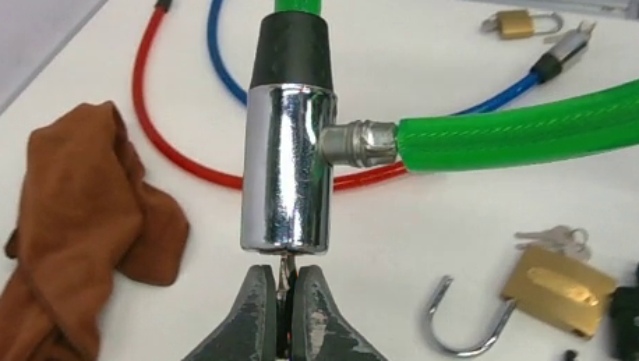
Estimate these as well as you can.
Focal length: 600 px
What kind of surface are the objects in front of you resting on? They are resting on a plain white surface, like a tabletop.
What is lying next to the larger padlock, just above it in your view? A small bunch of keys is lying next to the larger padlock.
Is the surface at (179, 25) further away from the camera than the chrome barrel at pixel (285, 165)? Yes
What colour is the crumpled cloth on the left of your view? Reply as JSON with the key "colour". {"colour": "brown"}
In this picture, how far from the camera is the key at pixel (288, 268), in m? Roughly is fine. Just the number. 0.13
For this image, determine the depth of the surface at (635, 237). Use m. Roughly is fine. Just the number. 0.47
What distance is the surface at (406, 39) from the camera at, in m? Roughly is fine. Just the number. 0.66
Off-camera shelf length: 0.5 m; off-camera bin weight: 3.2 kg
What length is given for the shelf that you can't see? 0.5 m
